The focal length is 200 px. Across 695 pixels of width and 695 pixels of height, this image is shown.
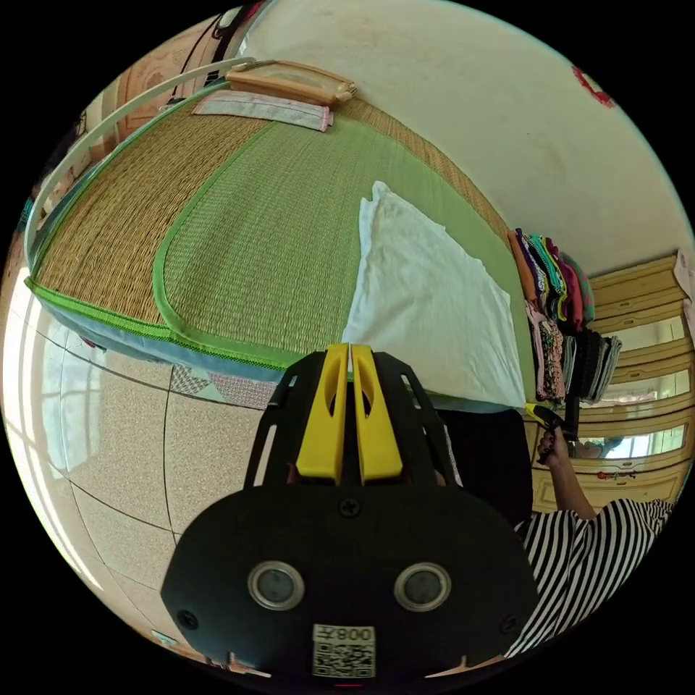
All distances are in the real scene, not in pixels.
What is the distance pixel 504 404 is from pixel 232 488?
1.329 metres

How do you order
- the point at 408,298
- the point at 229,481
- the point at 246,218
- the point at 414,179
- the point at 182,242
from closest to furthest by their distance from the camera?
the point at 182,242 < the point at 246,218 < the point at 408,298 < the point at 414,179 < the point at 229,481

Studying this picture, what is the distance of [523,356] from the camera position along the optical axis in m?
0.838

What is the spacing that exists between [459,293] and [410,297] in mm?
233

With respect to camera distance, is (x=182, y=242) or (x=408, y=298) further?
(x=408, y=298)

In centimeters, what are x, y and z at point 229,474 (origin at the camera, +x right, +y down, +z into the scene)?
(-61.6, 63.1, 82.9)

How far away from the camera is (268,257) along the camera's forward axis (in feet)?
1.018

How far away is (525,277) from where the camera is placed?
98.5 cm

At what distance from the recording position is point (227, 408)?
877 mm

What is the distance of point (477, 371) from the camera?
1.768 ft

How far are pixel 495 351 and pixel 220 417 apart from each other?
1.227 metres

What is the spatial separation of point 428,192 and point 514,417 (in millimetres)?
984

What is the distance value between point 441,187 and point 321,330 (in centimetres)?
90.3

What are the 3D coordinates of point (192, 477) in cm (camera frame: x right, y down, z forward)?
(-80.6, 64.5, 73.8)

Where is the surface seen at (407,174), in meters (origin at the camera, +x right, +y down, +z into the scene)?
(0.215, -0.655, 0.562)

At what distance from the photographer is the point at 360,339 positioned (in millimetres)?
355

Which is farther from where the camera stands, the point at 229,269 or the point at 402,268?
the point at 402,268

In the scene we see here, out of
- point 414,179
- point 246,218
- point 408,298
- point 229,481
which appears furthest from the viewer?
point 229,481

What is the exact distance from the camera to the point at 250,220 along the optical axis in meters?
0.300

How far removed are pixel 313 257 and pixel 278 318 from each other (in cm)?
13.8

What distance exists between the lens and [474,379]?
526 millimetres

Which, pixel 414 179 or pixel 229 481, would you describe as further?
pixel 229 481

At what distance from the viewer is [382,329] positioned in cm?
38.3
